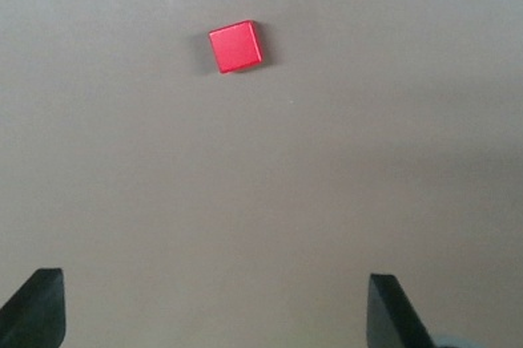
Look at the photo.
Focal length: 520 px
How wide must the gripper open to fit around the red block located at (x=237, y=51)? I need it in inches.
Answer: From the image, the width of the red block located at (x=237, y=51) is estimated at 2.0 in.
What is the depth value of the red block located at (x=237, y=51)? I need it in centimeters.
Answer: Looking through the camera, the red block located at (x=237, y=51) is about 58.4 cm away.
